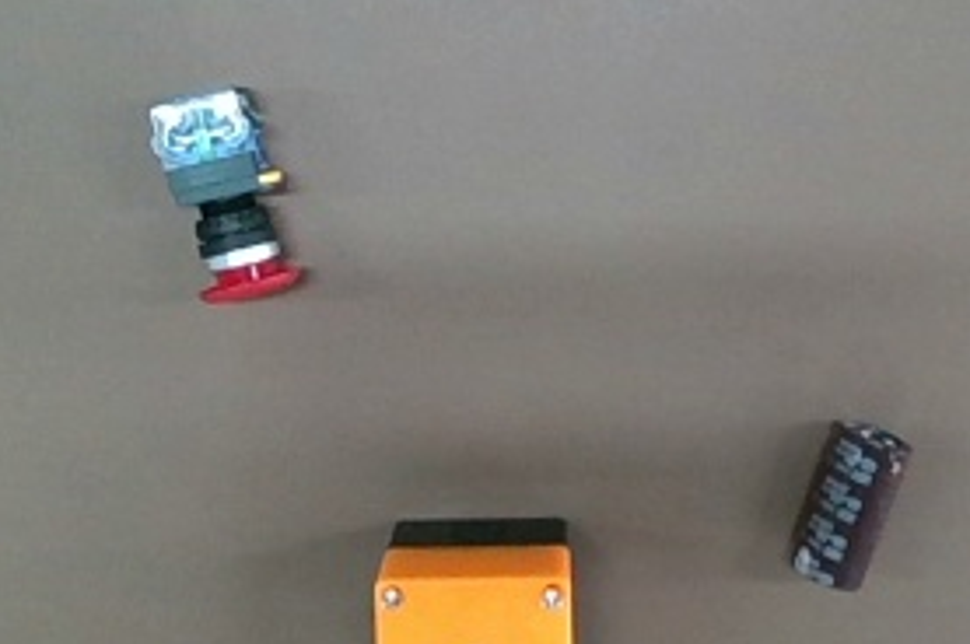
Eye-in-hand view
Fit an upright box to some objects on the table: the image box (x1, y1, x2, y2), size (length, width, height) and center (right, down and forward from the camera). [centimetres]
1. black cylindrical capacitor: [791, 420, 910, 592]; [6.4, 2.7, 2.9]; [14.3, 7.1, 53.7] cm

